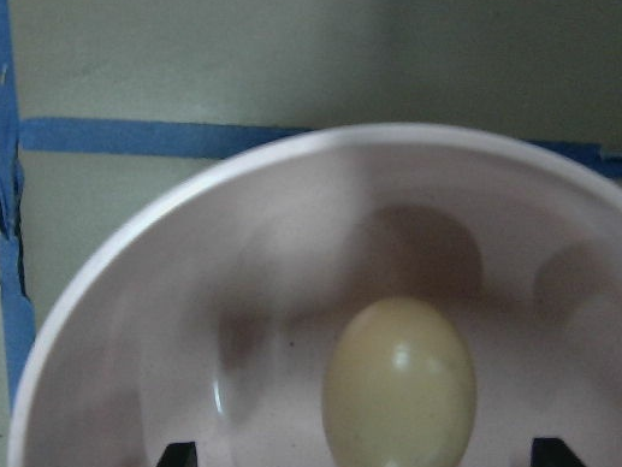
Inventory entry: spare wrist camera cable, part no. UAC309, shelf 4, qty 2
[request] Depth reading at the spot at (489, 47) in cm?
[reply] 15.8 cm
[request] distance the spot at (489, 47) and the egg near (398, 398)
(in cm)
[reply] 10.1 cm
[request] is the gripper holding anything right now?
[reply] No, nothing visible in its grip
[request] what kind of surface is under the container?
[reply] A flat, greyish tabletop-like surface
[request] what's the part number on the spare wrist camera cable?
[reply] UAC309
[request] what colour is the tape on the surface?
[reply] Blue
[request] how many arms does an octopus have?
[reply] An octopus has eight arms.
